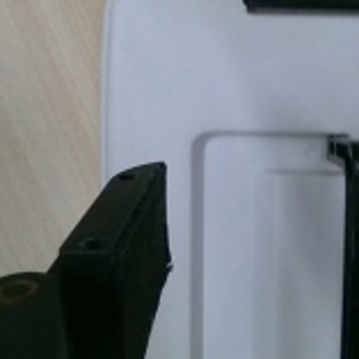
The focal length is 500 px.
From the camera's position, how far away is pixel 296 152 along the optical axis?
0.667 ft

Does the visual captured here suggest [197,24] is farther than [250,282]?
No

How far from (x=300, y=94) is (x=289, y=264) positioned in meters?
0.072

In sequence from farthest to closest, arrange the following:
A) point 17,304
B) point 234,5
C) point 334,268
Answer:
point 334,268 → point 234,5 → point 17,304

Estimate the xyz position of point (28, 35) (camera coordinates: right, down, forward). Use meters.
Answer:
(-0.063, -0.061, 0.218)

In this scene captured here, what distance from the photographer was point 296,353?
21.4 cm

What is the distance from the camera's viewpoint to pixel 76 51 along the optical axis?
216 mm

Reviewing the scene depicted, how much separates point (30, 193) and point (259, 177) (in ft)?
0.327

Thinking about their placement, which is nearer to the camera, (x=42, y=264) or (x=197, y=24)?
(x=197, y=24)

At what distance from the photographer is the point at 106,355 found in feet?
0.248

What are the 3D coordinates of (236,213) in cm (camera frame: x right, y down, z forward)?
(2.5, 1.4, 21.0)

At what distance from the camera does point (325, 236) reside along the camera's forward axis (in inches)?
8.19

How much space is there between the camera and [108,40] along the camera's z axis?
19.6 centimetres

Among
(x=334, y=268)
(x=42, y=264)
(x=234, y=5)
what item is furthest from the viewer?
(x=42, y=264)

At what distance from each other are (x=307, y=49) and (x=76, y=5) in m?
0.099

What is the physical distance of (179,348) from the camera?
0.217 m

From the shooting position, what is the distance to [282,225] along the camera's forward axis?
8.27 inches

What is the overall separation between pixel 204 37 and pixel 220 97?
24mm

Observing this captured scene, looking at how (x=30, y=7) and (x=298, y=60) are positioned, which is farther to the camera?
(x=30, y=7)

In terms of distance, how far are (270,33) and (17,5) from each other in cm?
10.8

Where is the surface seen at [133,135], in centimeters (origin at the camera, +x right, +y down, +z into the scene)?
(-1.7, -1.8, 20.3)

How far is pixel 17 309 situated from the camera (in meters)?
0.065

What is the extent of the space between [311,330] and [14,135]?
0.153 meters
